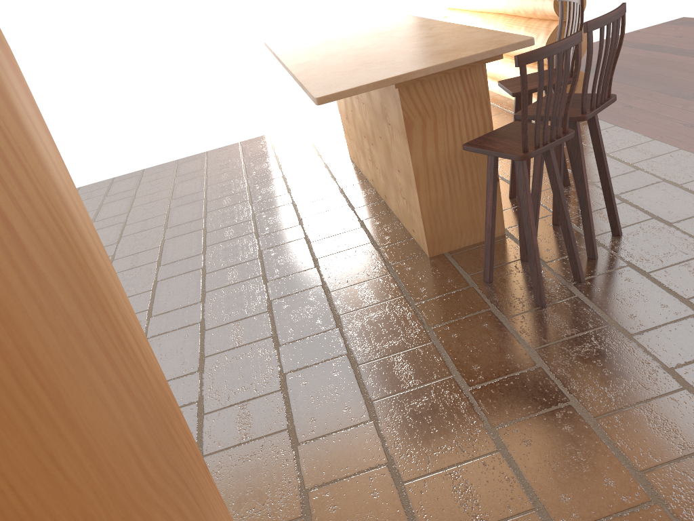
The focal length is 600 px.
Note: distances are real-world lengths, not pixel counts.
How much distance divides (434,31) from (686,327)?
2428 millimetres

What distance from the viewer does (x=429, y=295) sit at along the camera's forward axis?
139 inches

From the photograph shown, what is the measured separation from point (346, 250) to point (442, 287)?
0.95m

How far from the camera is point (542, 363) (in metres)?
2.80

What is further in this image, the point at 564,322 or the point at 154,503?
the point at 564,322

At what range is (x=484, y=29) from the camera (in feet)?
12.0

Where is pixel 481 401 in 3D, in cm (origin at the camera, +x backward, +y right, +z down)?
(-267, 60, 63)

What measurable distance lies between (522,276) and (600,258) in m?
0.46

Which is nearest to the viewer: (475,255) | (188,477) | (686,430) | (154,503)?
(154,503)

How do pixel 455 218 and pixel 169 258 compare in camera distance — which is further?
pixel 169 258

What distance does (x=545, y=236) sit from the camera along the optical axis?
384cm

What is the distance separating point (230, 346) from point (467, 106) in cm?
199

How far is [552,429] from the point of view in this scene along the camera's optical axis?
2446 millimetres

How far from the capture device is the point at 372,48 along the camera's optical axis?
398cm

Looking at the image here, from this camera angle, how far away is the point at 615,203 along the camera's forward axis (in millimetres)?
3556

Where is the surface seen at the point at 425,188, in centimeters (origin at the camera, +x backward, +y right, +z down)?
(-372, 49, -44)

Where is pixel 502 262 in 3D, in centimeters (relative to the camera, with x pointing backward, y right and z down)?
(-367, 95, 1)

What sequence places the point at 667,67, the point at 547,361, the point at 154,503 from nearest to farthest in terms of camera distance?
1. the point at 154,503
2. the point at 547,361
3. the point at 667,67

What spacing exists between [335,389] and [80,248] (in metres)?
2.40

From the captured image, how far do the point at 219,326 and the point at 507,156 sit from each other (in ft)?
6.62

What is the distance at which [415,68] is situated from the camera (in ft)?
10.2

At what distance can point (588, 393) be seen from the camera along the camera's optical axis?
101 inches

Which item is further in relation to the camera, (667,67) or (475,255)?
(667,67)
